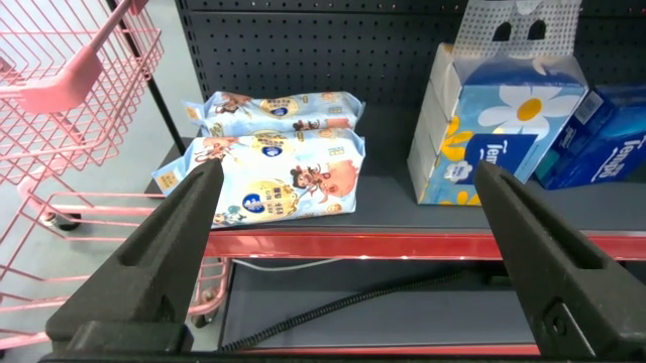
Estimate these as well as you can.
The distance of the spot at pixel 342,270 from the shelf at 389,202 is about 414 millimeters.
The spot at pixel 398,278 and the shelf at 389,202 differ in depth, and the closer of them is the shelf at 389,202.
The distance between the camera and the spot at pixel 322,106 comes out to 477 millimeters.
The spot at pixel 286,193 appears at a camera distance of 419 millimeters.
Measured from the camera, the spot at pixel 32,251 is 987 millimeters away.
